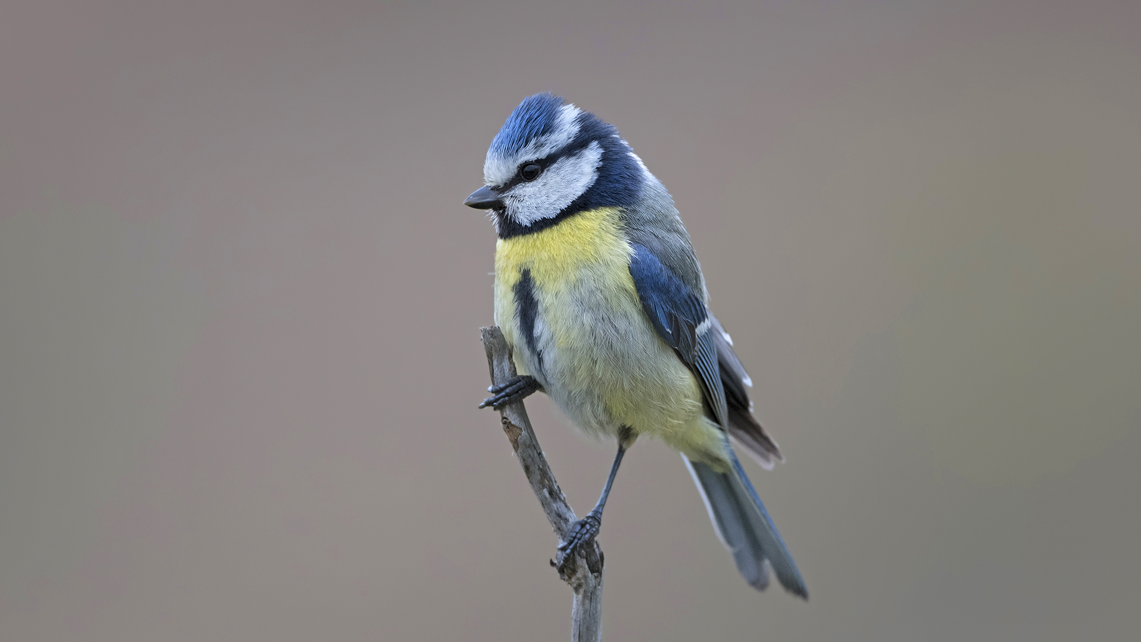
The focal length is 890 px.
Q1. How far from the camera would you say the blue tit is? Give it in millimetres.
A1. Around 171 mm

Q2. What would you say the width of the blue tit is? Give it in millimetres.
A2. Around 51 mm

Q3. Sanity check: how long is the blue tit really? Give it in millimetres.
A3. Around 113 mm

